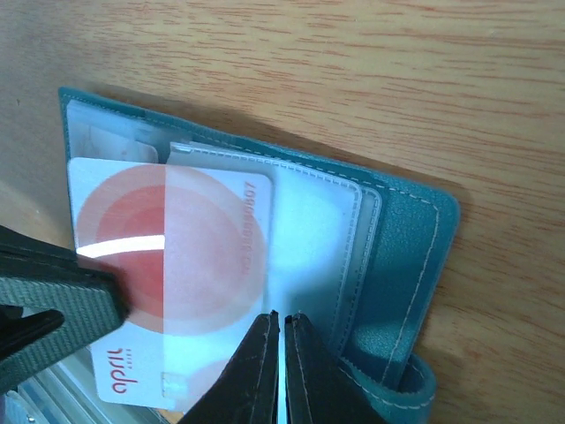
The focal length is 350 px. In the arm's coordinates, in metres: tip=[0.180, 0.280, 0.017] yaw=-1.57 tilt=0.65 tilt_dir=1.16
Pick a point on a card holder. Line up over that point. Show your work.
Card holder: pixel (417, 225)
Where the gripper would land: (282, 332)
Offset right in the picture ≈ 0.031 m
Offset up in the picture ≈ 0.034 m
Picture right, in the arm's axes = (cos(yaw), sin(yaw)) = (cos(-1.57), sin(-1.57)) = (0.001, -1.000)
Picture up, in the arm's axes = (-sin(yaw), cos(yaw)) = (1.000, 0.001)
Move = offset right × picture right + offset up × picture up = 0.031 × (0.001, -1.000) + 0.034 × (1.000, 0.001) = (0.034, -0.031) m
New position = tip + move = (0.180, 0.280) + (0.034, -0.031) = (0.214, 0.249) m
Length of the move = √(0.034² + (-0.031)²) = 0.046 m
Lined up already (within 0.02 m)? 0.046 ≥ 0.02, so no
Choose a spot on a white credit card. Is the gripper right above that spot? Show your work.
White credit card: pixel (181, 231)
Where the gripper would land: (282, 332)
Offset right in the picture ≈ -0.026 m
Offset up in the picture ≈ 0.027 m
Picture right, in the arm's axes = (cos(yaw), sin(yaw)) = (cos(-1.57), sin(-1.57)) = (0.001, -1.000)
Picture up, in the arm's axes = (-sin(yaw), cos(yaw)) = (1.000, 0.001)
Move = offset right × picture right + offset up × picture up = -0.026 × (0.001, -1.000) + 0.027 × (1.000, 0.001) = (0.027, 0.026) m
New position = tip + move = (0.180, 0.280) + (0.027, 0.026) = (0.207, 0.306) m
Length of the move = √(0.027² + 0.026²) = 0.037 m
Lined up (within 0.02 m)? 0.037 ≥ 0.02, so no
